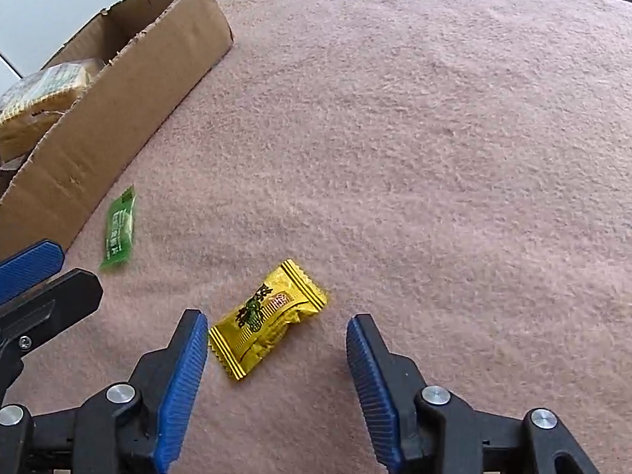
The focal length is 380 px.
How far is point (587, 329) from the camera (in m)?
0.093
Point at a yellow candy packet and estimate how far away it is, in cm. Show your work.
Location: (286, 298)
Edge pixels: (218, 358), (309, 279)
Apparent size = √((309 - 218)² + (358 - 279)²) = 121 px
True size ≈ 4.7 cm
Distance from the camera = focal length × true size / apparent size = 380 × 4.7 / 121 = 14.8 cm
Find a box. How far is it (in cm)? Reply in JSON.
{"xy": [162, 38], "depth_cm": 22.2}
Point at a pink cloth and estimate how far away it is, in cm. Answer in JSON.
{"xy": [519, 172], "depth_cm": 13.5}
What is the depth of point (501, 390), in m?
0.098
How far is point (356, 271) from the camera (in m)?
0.142
